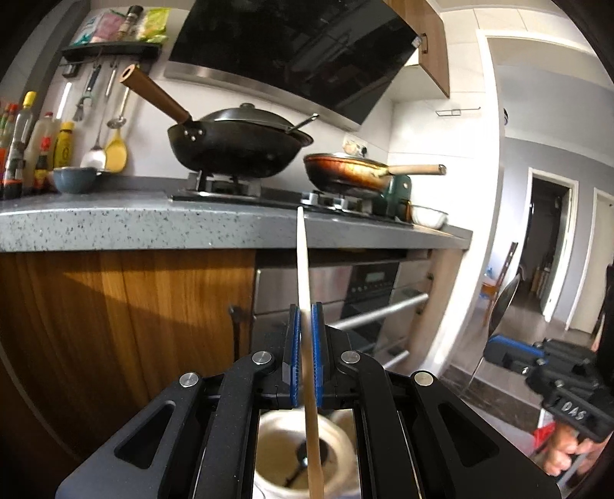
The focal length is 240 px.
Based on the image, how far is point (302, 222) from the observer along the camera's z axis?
0.543ft

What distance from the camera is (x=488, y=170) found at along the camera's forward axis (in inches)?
32.15

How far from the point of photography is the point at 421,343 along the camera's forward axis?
93.0cm

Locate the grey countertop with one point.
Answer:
[115,223]

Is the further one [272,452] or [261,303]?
[261,303]

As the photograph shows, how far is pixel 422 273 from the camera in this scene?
0.687 metres

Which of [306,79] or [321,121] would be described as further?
[321,121]

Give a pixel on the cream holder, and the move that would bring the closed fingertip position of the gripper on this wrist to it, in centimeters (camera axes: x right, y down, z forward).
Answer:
[269, 441], offset (-3.1, 12.0, 1.7)

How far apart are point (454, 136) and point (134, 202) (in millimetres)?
1315

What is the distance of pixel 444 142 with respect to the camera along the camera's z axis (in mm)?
990

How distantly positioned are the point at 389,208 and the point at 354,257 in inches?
28.29

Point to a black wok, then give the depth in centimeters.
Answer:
(238,146), 42.4 centimeters

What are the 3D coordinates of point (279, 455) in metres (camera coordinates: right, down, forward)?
(-0.024, 0.171, 0.146)

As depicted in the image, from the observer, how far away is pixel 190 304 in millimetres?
285

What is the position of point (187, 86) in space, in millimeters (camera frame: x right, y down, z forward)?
(-420, -587, 597)

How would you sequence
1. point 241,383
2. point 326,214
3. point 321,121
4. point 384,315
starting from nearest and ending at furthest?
point 241,383
point 326,214
point 384,315
point 321,121

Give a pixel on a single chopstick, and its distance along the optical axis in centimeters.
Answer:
(303, 269), 14.4 centimeters

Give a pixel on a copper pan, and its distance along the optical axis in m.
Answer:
(345,173), 0.664 m

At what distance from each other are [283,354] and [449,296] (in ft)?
3.861

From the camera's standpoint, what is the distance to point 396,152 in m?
1.236

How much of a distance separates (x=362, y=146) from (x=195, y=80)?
881 mm

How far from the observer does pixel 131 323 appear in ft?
0.778
